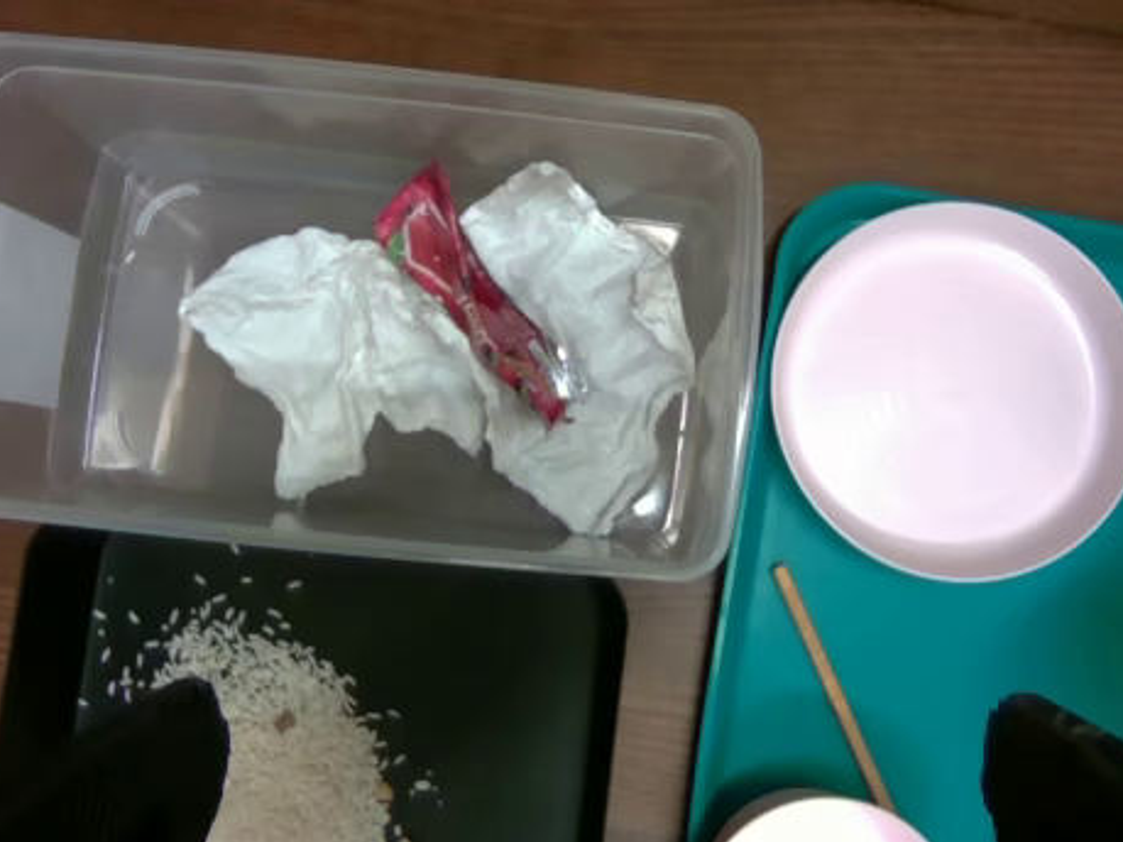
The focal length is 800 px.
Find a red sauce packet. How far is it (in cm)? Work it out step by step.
Pixel: (419, 233)
Opposite edges: (402, 192), (556, 422)
Span in pixels = √((556 − 402)² + (422 − 192)²) = 277 px
Real span ≈ 12.7 cm
Distance from the camera = focal length × real span / span in pixels = 800 × 12.7 / 277 = 36.7 cm
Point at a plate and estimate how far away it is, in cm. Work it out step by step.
Pixel: (962, 395)
Opposite edges: (959, 204), (959, 578)
Span in pixels = 578 − 204 = 374 px
Real span ≈ 18.8 cm
Distance from the camera = focal length × real span / span in pixels = 800 × 18.8 / 374 = 40.2 cm
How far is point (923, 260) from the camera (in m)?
0.412
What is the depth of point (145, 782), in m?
0.079
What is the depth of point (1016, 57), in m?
0.427
